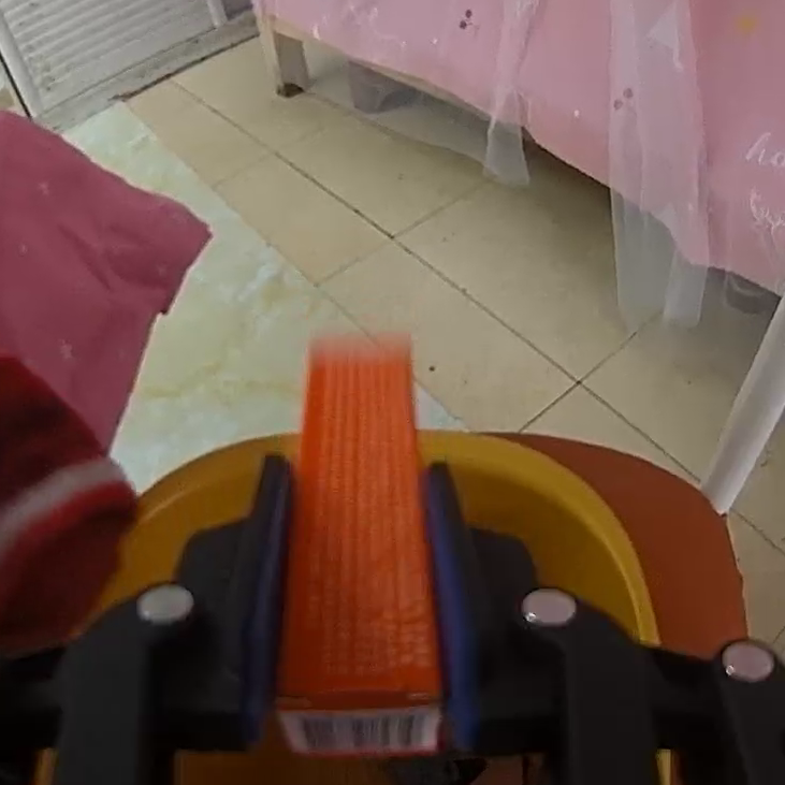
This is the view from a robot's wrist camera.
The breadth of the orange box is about 0.021 m.
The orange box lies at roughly 0.079 m from the camera.
